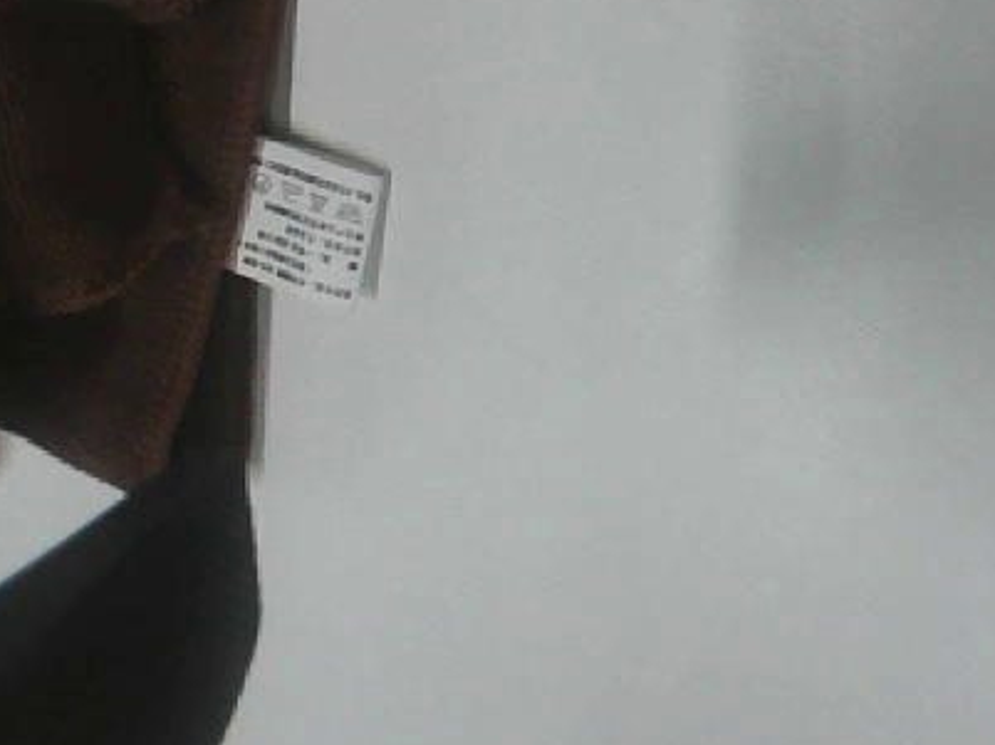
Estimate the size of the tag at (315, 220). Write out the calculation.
Real size ≈ 2.8 cm
Endpoints: (299, 294), (331, 149)
Apparent size = √((331 - 299)² + (294 - 149)²) = 148 px
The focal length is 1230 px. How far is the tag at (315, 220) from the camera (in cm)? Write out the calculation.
Depth = focal length · real size / apparent size = 1230 · 2.8 / 148 = 23.3 cm
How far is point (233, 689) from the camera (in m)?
0.115
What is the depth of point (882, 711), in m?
0.197
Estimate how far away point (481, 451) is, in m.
0.219
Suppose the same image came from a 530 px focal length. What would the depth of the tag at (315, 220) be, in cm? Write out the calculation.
Depth = focal length · real size / apparent size = 530 · 2.8 / 148 = 10.0 cm
